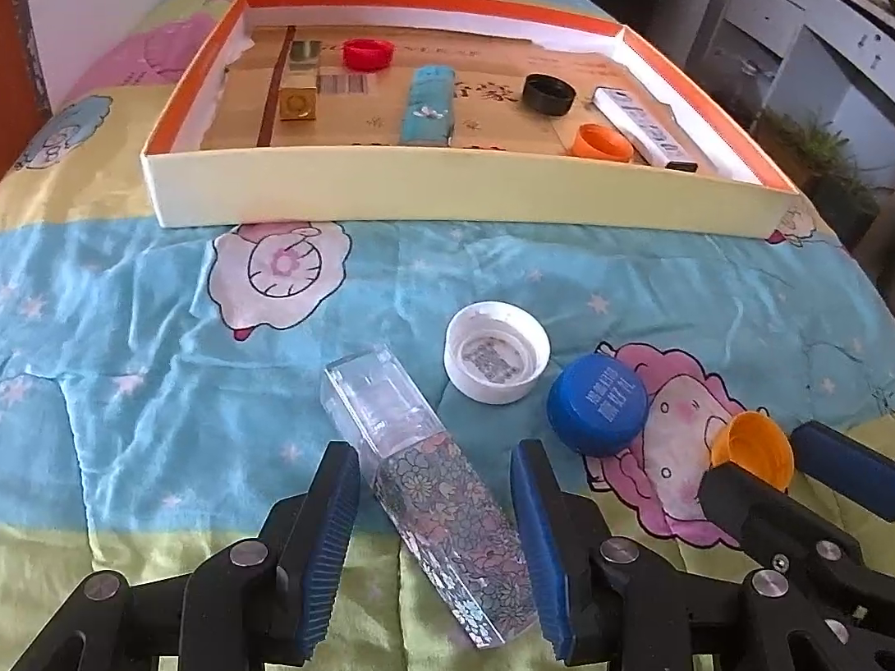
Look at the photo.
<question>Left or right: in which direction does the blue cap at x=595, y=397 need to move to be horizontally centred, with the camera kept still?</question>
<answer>left</answer>
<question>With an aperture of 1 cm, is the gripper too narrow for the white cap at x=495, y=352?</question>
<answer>yep</answer>
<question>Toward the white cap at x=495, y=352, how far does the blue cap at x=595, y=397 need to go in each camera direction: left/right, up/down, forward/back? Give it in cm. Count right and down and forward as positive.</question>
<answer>[-2.8, -1.2, 1.3]</answer>
